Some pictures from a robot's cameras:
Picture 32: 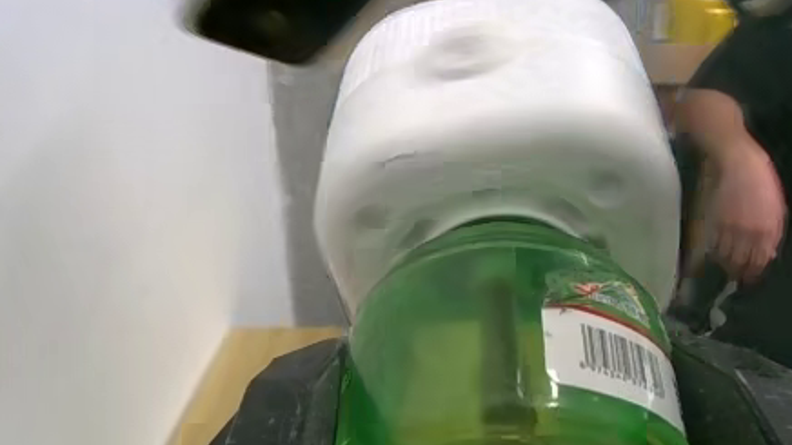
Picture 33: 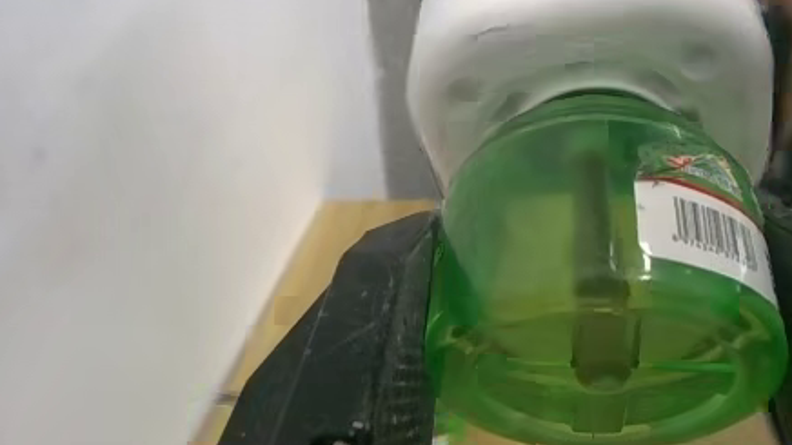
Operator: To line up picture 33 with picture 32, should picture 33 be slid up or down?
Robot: down
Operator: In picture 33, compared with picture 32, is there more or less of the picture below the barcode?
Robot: more
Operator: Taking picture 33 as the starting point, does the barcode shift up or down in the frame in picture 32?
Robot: down
